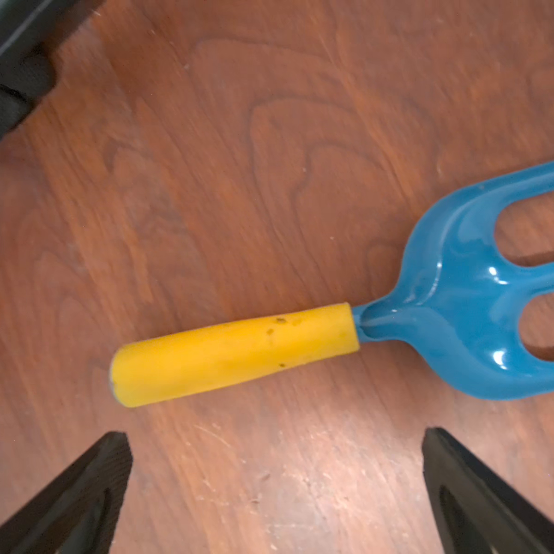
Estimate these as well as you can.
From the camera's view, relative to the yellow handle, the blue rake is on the right.
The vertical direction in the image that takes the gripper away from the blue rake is down.
